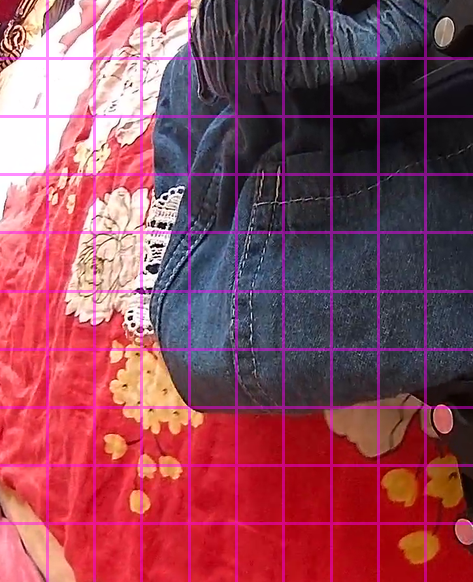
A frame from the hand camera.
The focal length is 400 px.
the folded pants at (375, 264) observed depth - 9 cm
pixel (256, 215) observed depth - 11 cm
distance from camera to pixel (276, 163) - 11 cm
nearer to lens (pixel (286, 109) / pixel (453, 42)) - Pixel (453, 42)
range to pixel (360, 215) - 9 cm
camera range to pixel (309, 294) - 10 cm
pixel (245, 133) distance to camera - 11 cm
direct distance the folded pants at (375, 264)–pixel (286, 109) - 5 cm
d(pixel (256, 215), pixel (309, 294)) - 3 cm
